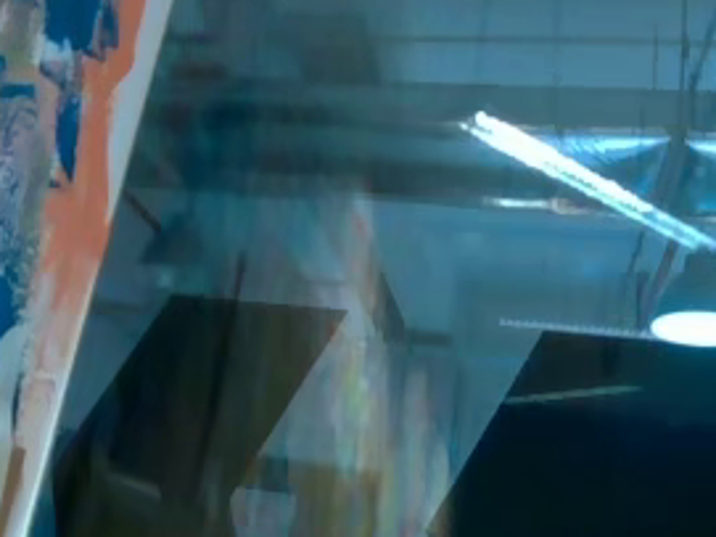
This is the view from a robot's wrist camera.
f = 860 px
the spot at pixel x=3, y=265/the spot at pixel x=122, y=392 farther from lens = The spot at pixel x=122, y=392.
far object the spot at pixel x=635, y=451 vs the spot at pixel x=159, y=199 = The spot at pixel x=159, y=199.
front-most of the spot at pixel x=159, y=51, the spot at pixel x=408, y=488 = The spot at pixel x=408, y=488.
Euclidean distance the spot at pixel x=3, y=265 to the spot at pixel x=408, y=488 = 463 millimetres.
